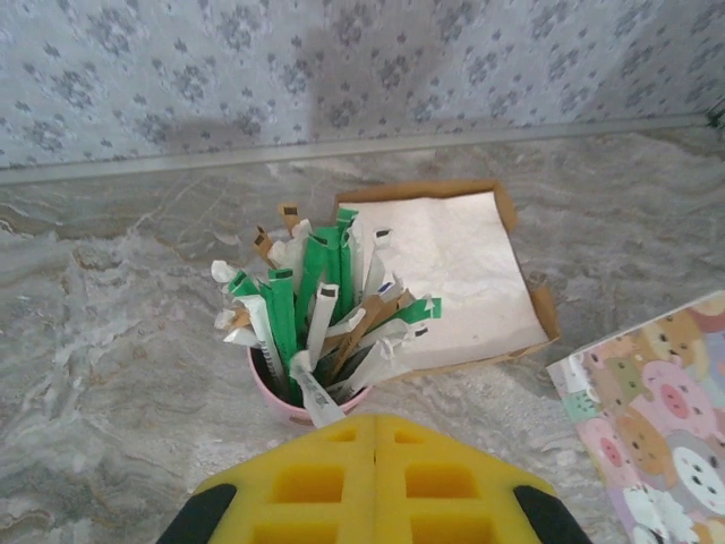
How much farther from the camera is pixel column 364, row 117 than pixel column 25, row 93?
13.8 centimetres
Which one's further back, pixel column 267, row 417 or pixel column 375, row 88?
pixel column 375, row 88
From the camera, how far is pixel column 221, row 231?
52.4 centimetres
